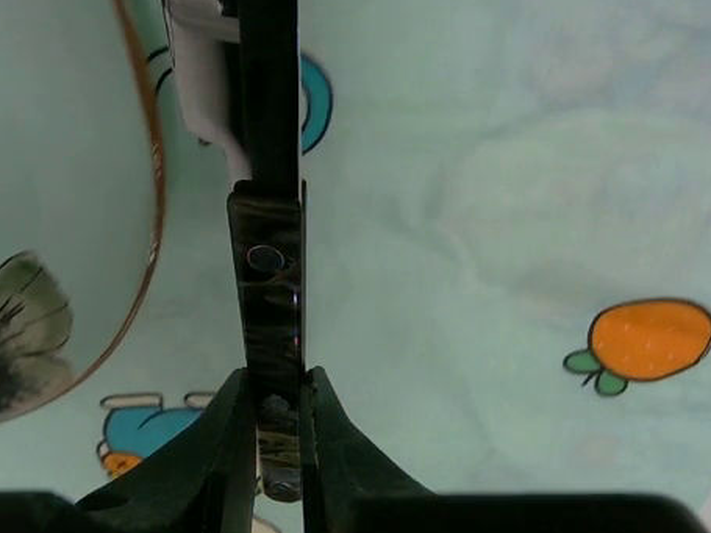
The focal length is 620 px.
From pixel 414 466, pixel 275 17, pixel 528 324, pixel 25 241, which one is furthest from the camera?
pixel 414 466

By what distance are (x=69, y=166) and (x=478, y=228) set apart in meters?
0.107

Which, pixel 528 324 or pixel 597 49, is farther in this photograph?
pixel 528 324

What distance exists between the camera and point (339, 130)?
0.153 m

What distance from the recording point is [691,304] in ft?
0.593

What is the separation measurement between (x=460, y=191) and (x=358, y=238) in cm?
2.9

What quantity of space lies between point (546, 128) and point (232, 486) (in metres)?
0.116

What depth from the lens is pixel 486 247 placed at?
0.562 ft

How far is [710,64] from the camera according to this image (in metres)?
0.146

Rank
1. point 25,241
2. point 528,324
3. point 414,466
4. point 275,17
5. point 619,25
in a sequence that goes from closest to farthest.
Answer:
point 275,17, point 619,25, point 25,241, point 528,324, point 414,466

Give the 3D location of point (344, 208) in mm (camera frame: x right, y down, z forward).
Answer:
(-3, -15, 165)

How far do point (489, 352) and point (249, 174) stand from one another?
117 mm

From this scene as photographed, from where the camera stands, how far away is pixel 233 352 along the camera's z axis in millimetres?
192

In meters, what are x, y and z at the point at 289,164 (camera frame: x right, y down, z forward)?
(-0.010, -0.015, 0.094)

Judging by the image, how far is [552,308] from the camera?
0.182m

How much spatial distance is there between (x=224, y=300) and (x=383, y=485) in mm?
114

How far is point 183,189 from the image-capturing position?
6.30 inches

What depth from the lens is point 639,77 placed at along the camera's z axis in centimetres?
14.7

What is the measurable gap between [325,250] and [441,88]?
0.052 metres

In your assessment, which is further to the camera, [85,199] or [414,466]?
[414,466]

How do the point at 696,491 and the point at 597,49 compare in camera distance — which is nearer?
the point at 597,49

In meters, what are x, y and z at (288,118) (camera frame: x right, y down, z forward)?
(-0.010, -0.021, 0.089)

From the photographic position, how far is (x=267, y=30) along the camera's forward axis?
81mm
